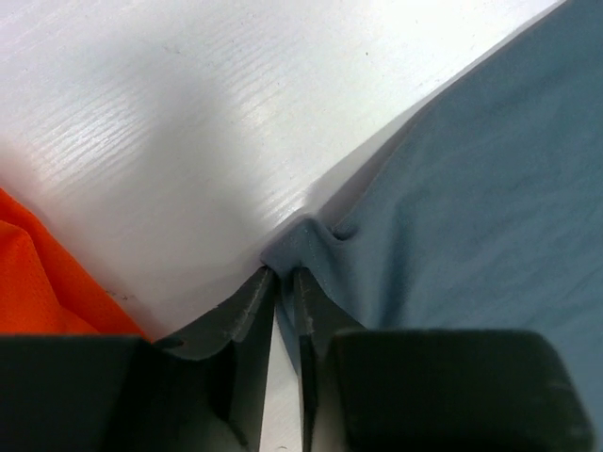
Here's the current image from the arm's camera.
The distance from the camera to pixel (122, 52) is 0.11 metres.
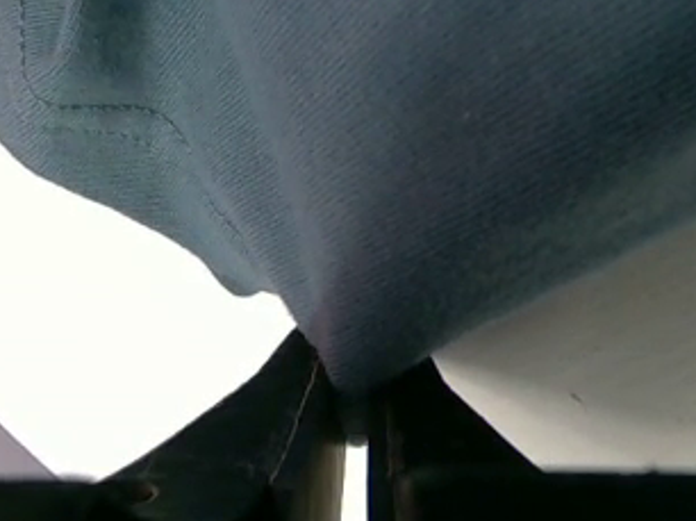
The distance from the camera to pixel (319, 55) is 0.11 metres.
